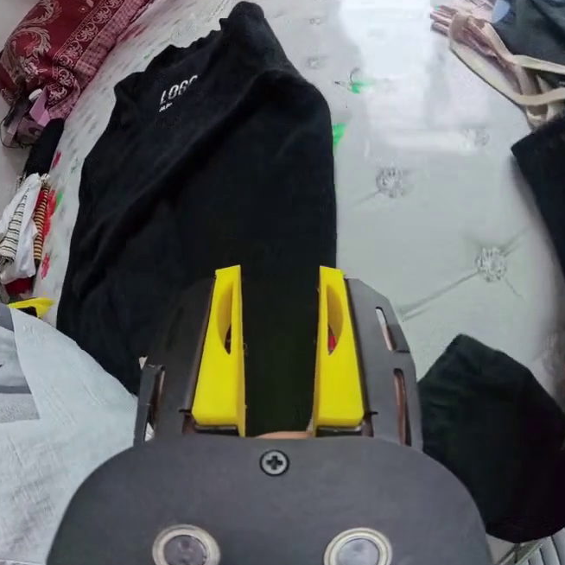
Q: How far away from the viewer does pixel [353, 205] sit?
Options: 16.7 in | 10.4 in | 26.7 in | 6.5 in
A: 10.4 in
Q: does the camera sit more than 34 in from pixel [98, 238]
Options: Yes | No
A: No
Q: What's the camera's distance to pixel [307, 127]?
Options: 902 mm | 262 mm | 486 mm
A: 262 mm
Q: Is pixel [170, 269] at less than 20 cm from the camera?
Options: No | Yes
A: No
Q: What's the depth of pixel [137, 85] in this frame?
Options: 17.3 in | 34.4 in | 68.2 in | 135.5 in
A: 17.3 in
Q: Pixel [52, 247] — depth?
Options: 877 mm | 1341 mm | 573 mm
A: 573 mm
